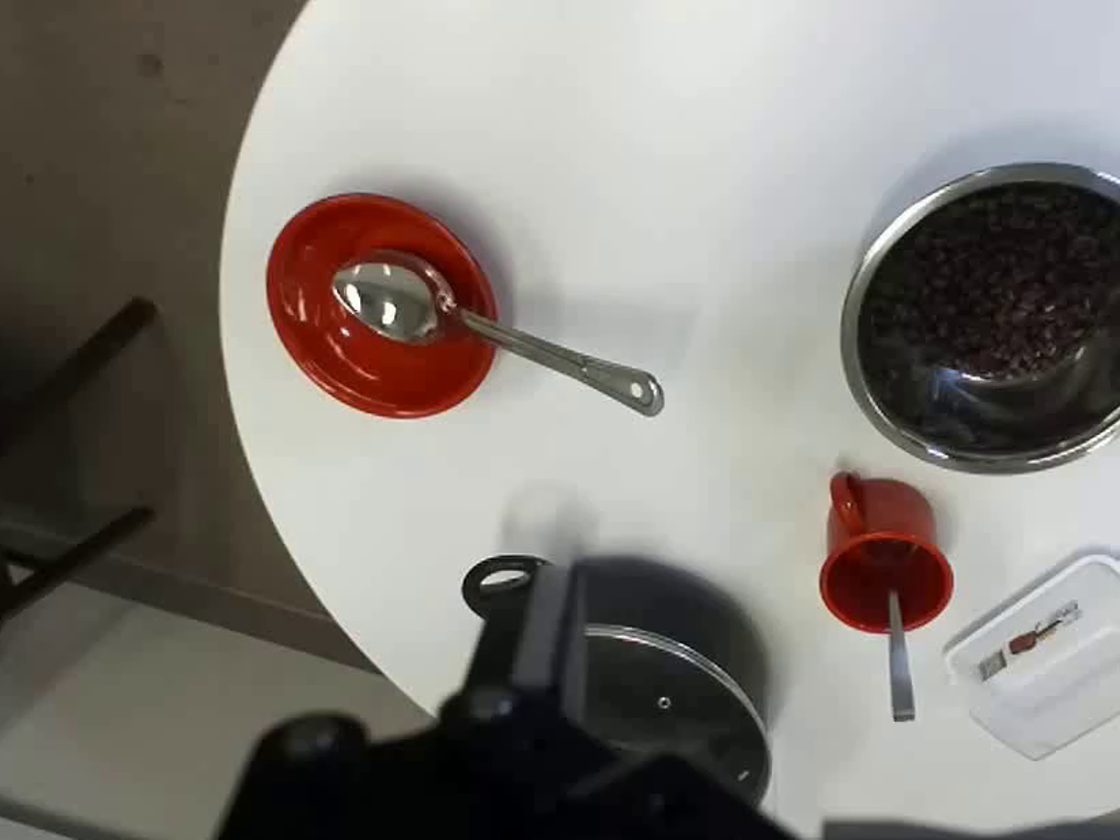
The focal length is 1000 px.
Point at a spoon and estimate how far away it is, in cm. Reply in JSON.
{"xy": [897, 634], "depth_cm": 74.6}
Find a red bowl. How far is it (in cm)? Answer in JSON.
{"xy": [396, 378], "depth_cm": 72.6}
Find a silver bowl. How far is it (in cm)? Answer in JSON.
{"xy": [1024, 423], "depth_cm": 66.8}
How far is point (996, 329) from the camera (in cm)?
65.5
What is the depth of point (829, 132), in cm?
62.6
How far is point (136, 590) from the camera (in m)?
2.090
